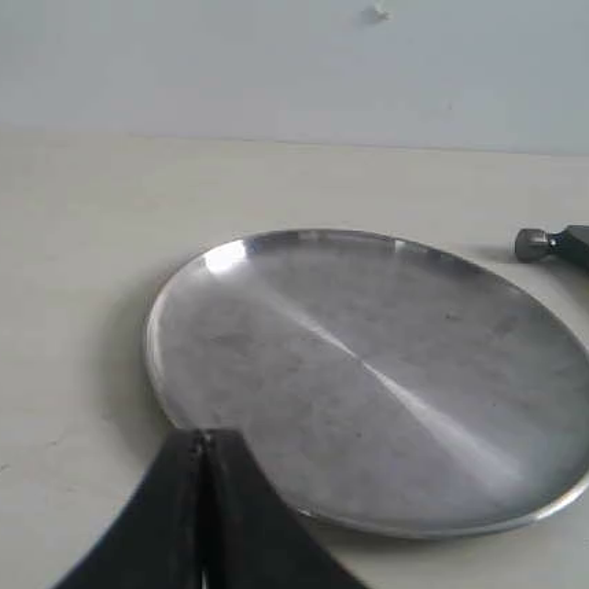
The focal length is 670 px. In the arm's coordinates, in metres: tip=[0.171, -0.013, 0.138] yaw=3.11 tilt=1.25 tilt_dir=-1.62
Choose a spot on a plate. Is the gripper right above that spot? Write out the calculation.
Plate: at (527, 481)
Going straight down, the gripper lands: below the picture
Gap right in the picture: about 0.172 m
Gap up in the picture: about 0.130 m
Picture right, in the arm's axes = (cos(yaw), sin(yaw)) = (cos(3.11), sin(3.11)) = (-1.000, 0.032)
Picture up, in the arm's axes = (-sin(yaw), cos(yaw)) = (-0.032, -1.000)
Move = gap right * picture right + gap up * picture up = 0.172 * (-1.000, 0.032) + 0.130 * (-0.032, -1.000) = (-0.176, -0.124) m
Goal = tip + move = (0.171, -0.013) + (-0.176, -0.124) = (-0.005, -0.137) m
Distance to move = sqrt((-0.176)^2 + (-0.124)^2) = 0.215 m
Lined up (within 0.02 m)? 0.215 >= 0.02, so no
